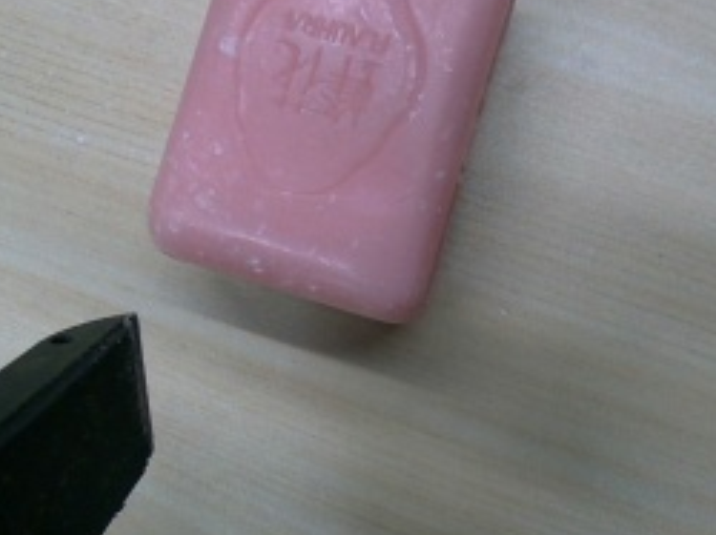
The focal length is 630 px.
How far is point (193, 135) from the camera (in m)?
0.11
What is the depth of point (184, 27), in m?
0.14
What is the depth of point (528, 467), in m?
0.13
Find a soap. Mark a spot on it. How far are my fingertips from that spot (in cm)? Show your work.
Where the fingertips would meet: at (443, 333), depth ≈ 11.2 cm
Soap: at (342, 115), depth ≈ 10.7 cm
Ahead = object depth − fingertip depth = 10.7 − 11.2 = -0.5 cm
Right of the fingertips ≈ -1.8 cm
Down from the fingertips ≈ -3.8 cm
Total distance = √(ahead² + right² + down²) = √((-0.5)² + (-1.8)² + (-3.8)²) = 4.2 cm
